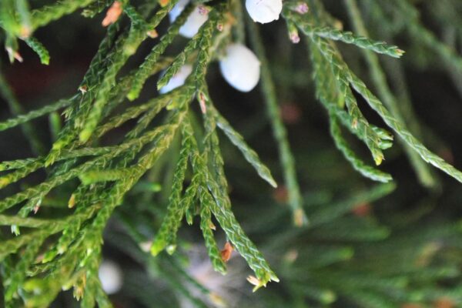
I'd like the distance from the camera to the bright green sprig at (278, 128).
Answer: 12.3 cm
